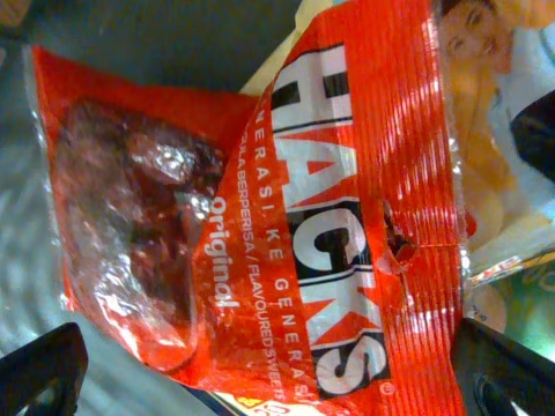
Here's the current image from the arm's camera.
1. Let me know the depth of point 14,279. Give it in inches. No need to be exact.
Around 8 inches.
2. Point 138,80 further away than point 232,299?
yes
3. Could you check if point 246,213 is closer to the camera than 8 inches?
yes
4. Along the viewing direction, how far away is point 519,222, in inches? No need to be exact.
That's 4 inches.
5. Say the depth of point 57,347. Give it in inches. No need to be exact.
3 inches.
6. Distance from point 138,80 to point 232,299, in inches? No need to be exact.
roughly 4 inches
